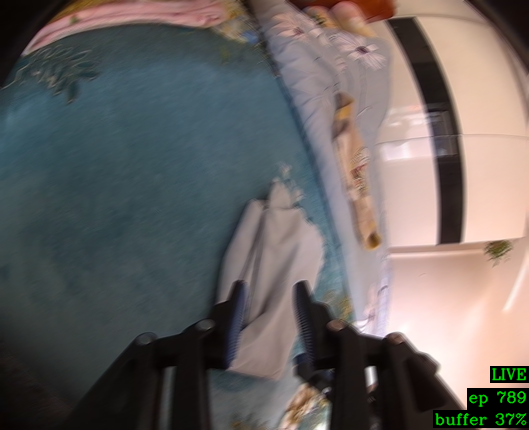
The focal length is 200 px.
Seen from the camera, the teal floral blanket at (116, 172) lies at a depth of 0.13 m.
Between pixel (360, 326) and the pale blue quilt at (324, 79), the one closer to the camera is the pale blue quilt at (324, 79).
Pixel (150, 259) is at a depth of 0.16 m.
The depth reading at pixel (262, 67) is 0.31 m.
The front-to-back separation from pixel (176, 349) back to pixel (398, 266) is 2.92 m.
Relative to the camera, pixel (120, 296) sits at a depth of 0.13 m.
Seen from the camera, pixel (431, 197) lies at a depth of 1.36 m.
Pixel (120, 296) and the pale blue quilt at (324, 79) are 0.59 m apart.
